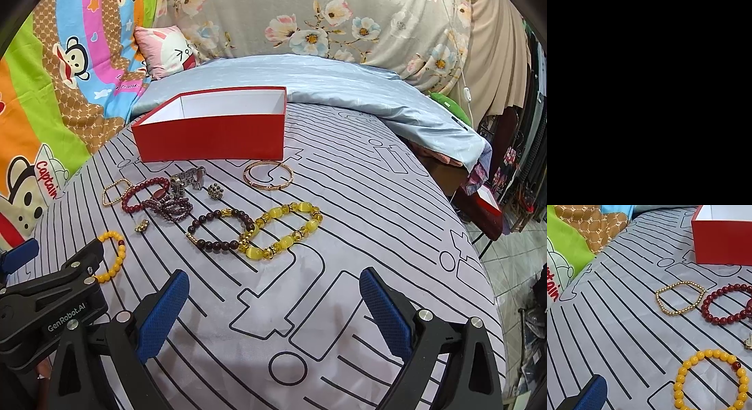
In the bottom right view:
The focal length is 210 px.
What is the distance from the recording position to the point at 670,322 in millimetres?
218

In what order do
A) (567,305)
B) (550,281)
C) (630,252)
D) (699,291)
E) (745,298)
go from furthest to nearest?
(630,252) > (550,281) > (567,305) > (699,291) > (745,298)

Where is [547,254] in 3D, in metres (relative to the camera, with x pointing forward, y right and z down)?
(0.303, -0.170, -0.085)

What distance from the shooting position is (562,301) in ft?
0.996

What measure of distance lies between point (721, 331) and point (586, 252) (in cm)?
34.6

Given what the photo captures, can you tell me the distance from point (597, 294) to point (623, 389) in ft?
0.511

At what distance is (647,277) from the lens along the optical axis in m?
0.287

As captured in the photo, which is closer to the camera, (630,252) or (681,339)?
(681,339)

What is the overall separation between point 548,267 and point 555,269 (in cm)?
1.7

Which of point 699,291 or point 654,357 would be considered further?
point 699,291

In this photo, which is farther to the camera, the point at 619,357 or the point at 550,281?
the point at 550,281

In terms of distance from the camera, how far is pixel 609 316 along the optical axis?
0.813 feet

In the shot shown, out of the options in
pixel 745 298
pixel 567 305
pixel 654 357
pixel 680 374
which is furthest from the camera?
pixel 567 305

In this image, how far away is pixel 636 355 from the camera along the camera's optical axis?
19.7 cm

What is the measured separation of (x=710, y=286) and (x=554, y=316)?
0.720ft

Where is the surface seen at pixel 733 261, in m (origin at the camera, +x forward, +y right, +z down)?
(0.258, 0.113, -0.063)

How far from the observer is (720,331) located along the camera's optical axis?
0.192m

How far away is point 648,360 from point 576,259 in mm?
262

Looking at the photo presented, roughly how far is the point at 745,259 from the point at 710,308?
9.5 centimetres

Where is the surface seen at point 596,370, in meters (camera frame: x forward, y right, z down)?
(0.195, -0.055, 0.062)

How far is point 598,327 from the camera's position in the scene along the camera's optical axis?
23.9cm

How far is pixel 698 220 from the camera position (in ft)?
0.779

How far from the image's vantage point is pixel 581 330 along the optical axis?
244 millimetres
